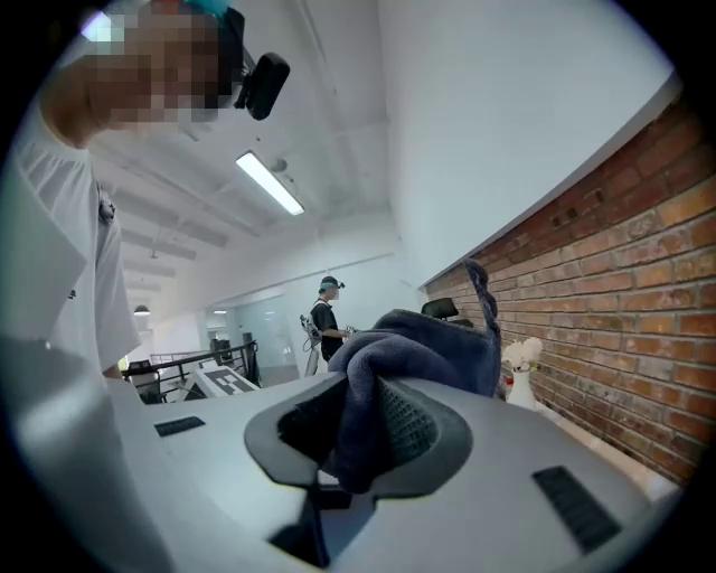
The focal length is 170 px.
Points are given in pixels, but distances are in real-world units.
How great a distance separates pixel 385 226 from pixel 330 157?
63.25 inches

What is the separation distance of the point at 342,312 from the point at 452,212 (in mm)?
2560

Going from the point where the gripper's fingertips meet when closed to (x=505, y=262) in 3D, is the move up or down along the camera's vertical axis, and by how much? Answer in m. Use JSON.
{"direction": "up", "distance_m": 0.194}

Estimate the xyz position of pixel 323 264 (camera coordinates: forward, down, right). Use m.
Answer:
(3.300, -0.477, -0.721)

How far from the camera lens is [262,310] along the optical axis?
372.3cm

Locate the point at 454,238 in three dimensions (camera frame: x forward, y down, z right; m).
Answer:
(1.008, -0.328, 0.623)

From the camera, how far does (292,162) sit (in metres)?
1.920

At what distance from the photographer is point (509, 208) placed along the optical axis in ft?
1.528

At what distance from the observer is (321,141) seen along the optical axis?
1675 millimetres

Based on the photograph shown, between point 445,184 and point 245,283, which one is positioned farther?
point 245,283

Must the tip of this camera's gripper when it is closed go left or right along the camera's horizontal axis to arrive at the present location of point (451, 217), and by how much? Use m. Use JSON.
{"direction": "right", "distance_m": 0.597}

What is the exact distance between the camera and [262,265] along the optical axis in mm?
3565

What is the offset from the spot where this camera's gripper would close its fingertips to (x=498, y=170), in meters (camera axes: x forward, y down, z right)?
(0.338, -0.490, 0.519)

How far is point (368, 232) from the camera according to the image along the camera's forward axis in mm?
3197

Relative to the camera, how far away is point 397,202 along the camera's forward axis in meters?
2.426

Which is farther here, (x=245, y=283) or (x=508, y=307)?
(x=245, y=283)

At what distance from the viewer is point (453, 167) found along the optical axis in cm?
73.0

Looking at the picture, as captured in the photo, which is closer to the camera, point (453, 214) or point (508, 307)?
point (508, 307)

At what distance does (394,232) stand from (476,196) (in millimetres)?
2548

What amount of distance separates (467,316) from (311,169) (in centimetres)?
270.5

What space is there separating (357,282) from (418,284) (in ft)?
3.767

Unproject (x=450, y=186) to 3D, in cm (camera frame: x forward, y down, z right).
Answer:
(84.7, -60.9, 53.6)

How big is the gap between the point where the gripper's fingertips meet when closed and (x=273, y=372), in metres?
4.530

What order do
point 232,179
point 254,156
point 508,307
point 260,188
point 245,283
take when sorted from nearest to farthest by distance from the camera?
point 508,307 → point 254,156 → point 232,179 → point 260,188 → point 245,283

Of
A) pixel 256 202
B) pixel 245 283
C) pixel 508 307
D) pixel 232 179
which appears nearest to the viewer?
pixel 508 307

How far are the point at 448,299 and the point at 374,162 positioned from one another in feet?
7.088

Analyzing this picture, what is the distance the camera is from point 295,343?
10.837 ft
